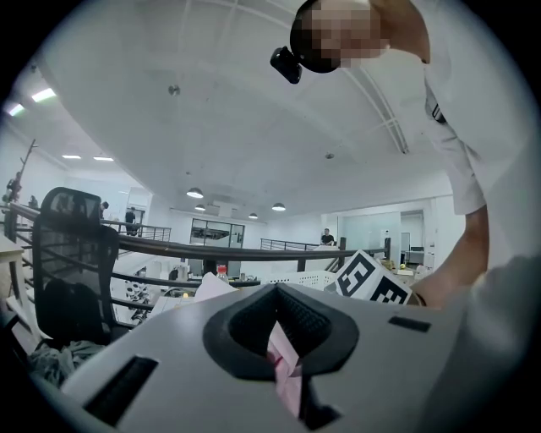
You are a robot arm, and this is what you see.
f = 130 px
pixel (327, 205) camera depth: 13.2 ft
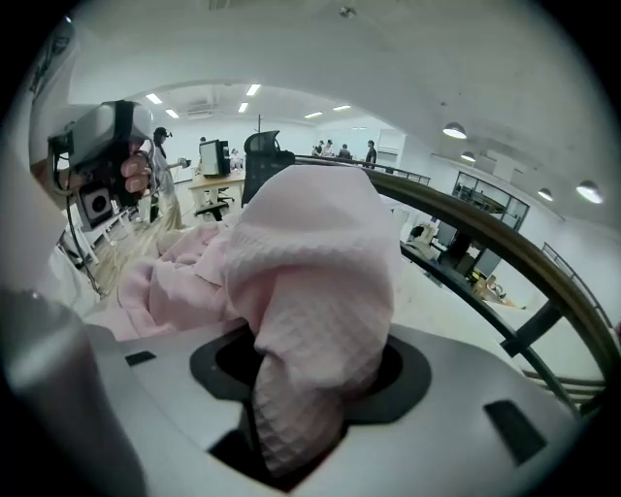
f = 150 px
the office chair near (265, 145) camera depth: 2.5 ft
